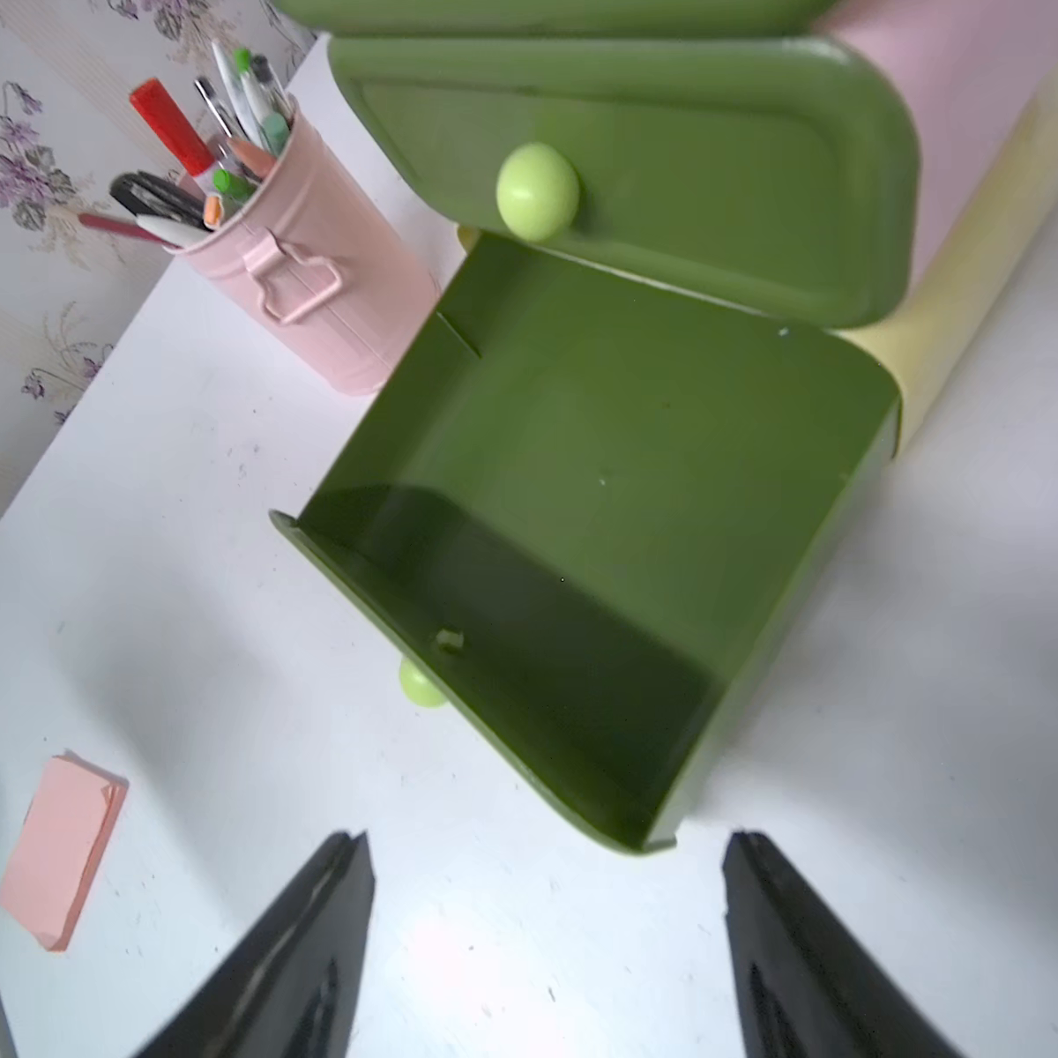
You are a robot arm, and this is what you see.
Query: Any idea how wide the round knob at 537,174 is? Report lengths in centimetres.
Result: 2
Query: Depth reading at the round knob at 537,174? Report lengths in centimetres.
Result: 16
